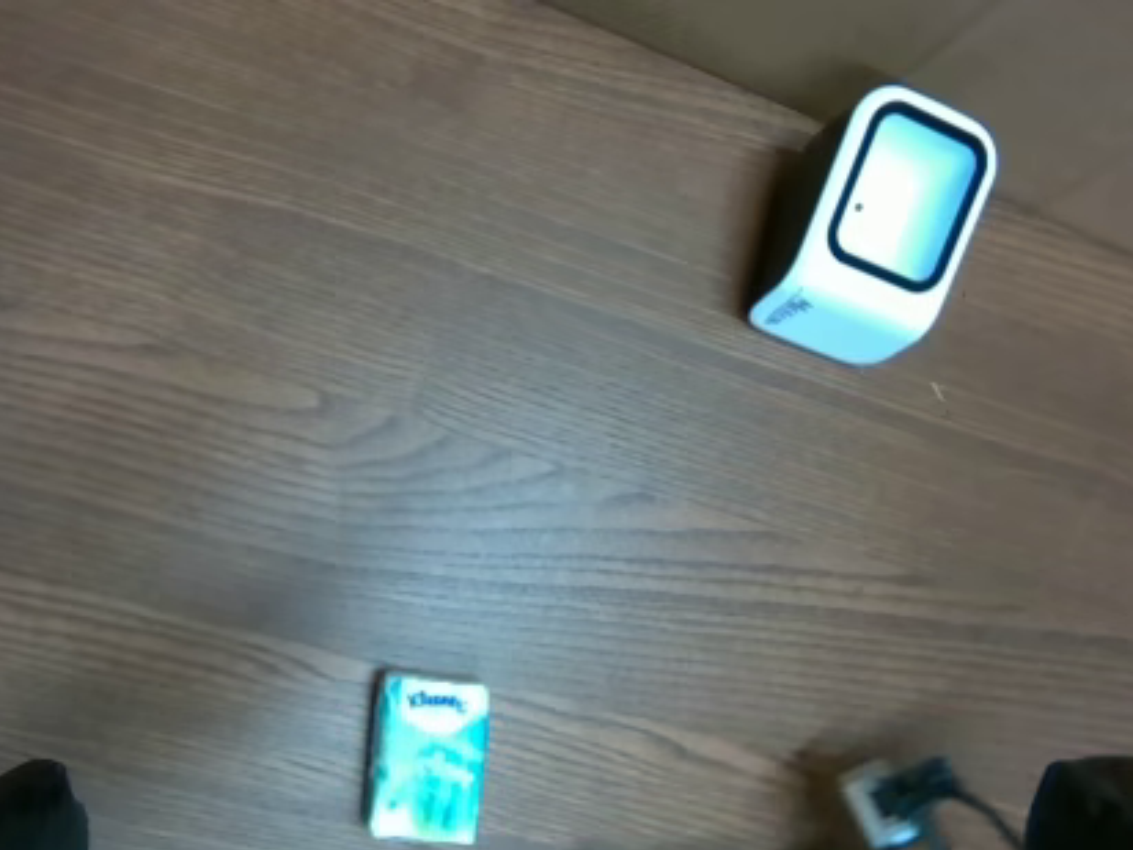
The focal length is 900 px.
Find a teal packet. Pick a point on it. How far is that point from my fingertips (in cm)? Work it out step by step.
Where the fingertips would meet: at (507, 814), depth ≈ 9.5 cm
Teal packet: at (430, 741), depth ≈ 41.8 cm
Ahead = object depth − fingertip depth = 41.8 − 9.5 = 32.3 cm
Right of the fingertips ≈ -3.9 cm
Down from the fingertips ≈ 8.0 cm
Straight-line distance = √(ahead² + right² + down²) = √(32.3² + (-3.9)² + 8.0²) = 33.5 cm
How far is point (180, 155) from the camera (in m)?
0.443
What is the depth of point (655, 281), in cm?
50.4
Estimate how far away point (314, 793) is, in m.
0.430
